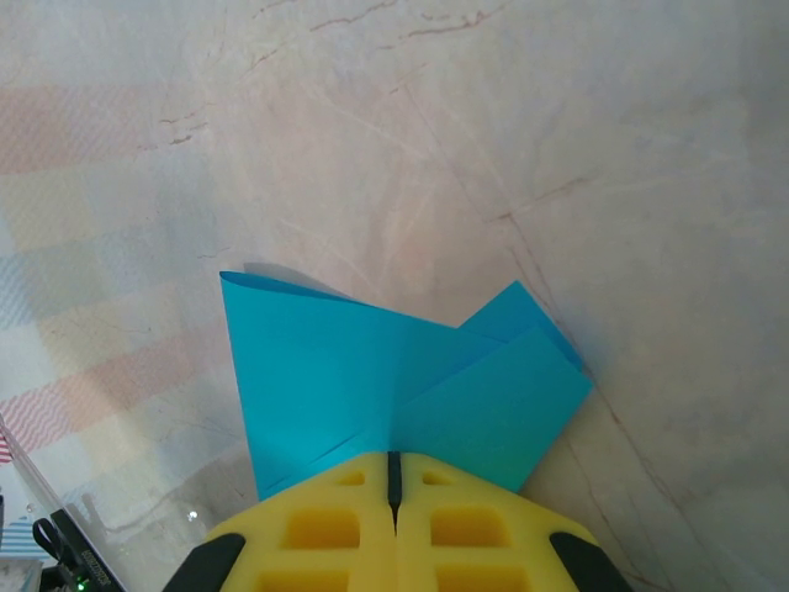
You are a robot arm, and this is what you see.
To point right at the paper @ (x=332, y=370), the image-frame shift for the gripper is up.
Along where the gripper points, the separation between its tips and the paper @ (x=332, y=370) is 13mm.
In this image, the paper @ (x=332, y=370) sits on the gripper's left.
